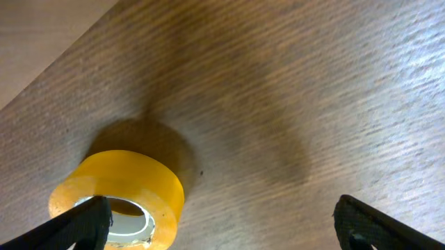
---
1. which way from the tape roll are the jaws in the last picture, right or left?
right
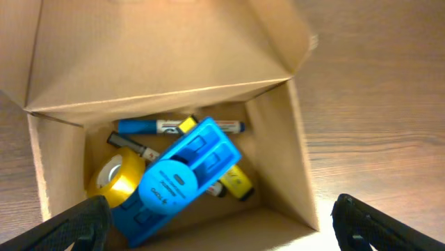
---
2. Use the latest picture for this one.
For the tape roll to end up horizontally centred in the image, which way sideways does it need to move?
right
